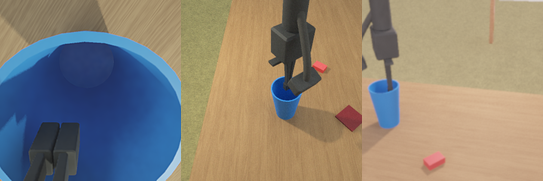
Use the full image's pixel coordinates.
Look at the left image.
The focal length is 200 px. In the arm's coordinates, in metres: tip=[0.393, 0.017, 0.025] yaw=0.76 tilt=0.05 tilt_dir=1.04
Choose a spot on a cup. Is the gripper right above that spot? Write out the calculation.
Cup: pixel (94, 95)
Spot straight below the gripper: (72, 77)
Error right in the picture ≈ 0.019 m
Error up in the picture ≈ -0.011 m
Picture right, in the arm's axes = (cos(yaw), sin(yaw)) = (cos(0.76), sin(0.76)) = (0.725, 0.689)
Picture up, in the arm's axes = (-sin(yaw), cos(yaw)) = (-0.689, 0.725)
Move = error right × picture right + error up × picture up = 0.019 × (0.725, 0.689) + (-0.011) × (-0.689, 0.725) = (0.021, 0.005) m
New position = tip + move = (0.393, 0.017) + (0.021, 0.005) = (0.414, 0.022) m
Length of the move = √(0.021² + 0.005²) = 0.022 m
Lined up (within 0.02 m)? 0.022 ≥ 0.02, so no
